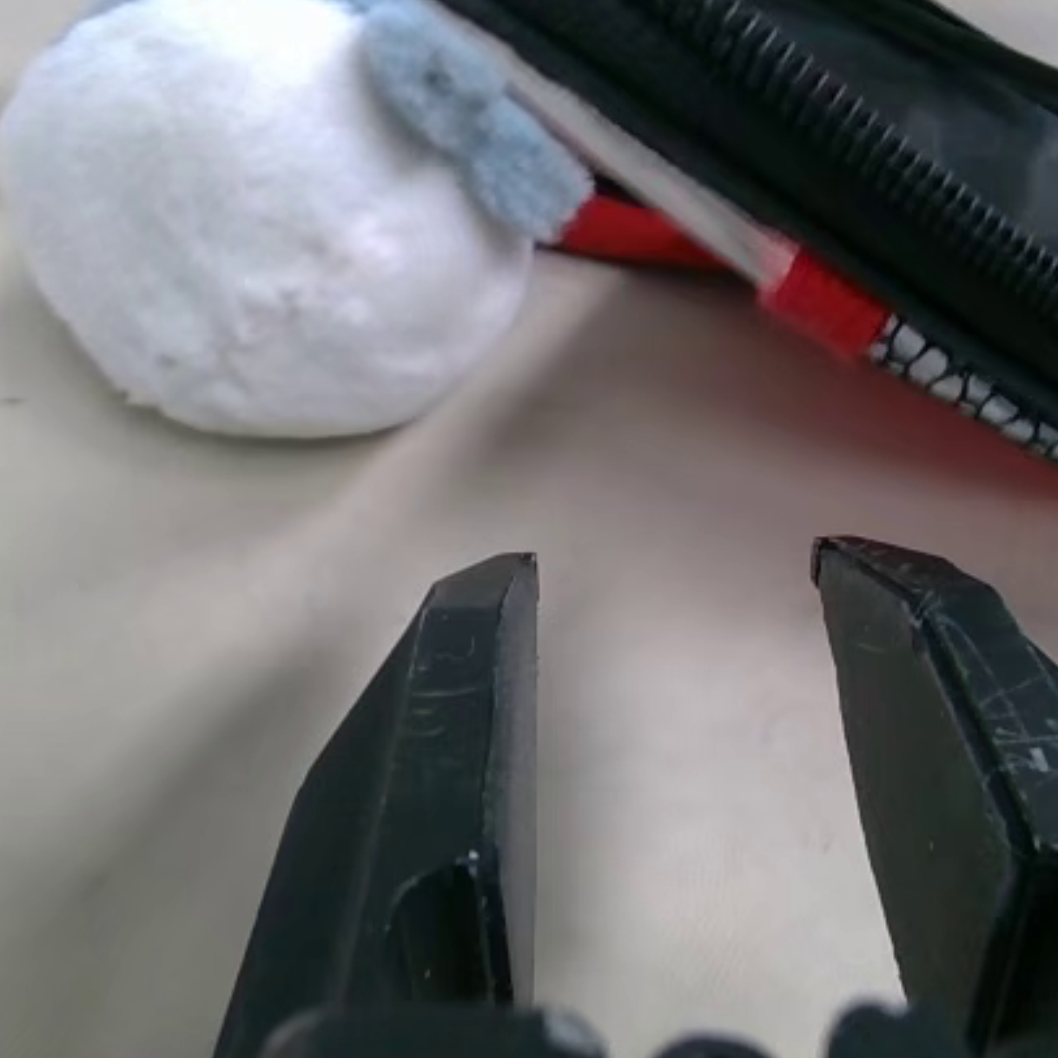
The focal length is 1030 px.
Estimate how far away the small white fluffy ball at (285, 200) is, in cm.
13.0
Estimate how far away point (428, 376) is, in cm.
14.4
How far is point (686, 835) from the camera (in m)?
0.132
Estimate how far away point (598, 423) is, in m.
0.171
